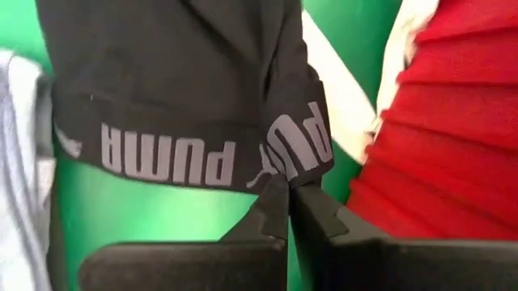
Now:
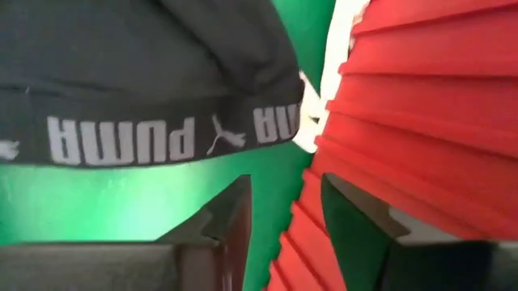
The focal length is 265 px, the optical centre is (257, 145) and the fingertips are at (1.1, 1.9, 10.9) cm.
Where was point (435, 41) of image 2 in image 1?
[512, 51]
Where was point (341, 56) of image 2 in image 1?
[400, 64]
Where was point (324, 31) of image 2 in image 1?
[383, 38]
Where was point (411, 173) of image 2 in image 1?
[481, 186]
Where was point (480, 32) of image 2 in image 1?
out of view
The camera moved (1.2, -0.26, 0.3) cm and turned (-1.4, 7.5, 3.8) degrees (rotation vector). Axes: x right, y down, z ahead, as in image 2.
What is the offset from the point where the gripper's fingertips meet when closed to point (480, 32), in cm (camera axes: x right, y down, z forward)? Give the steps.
Match in image 1: out of view, so can't triangulate
Depth ≈ 11.5 cm
Right of the camera ≈ 9.8 cm
Down from the camera ≈ -5.0 cm
From the fingertips = (right, down, depth) - fingertips = (9.8, -5.0, 11.5) - (1.1, 1.9, 10.9) = (8.7, -6.9, 0.6) cm
If I closed now, would that point be between the fingertips? no
